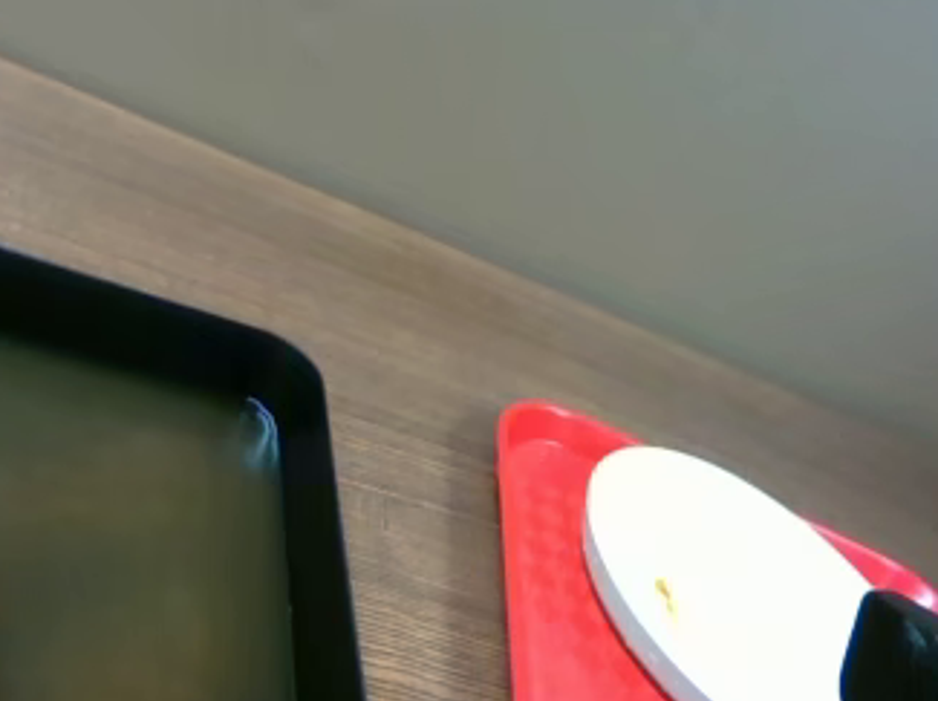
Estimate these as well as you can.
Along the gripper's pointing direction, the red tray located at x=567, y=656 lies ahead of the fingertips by 19 cm.
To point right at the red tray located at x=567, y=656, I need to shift 7 cm to the right and 20 cm down.
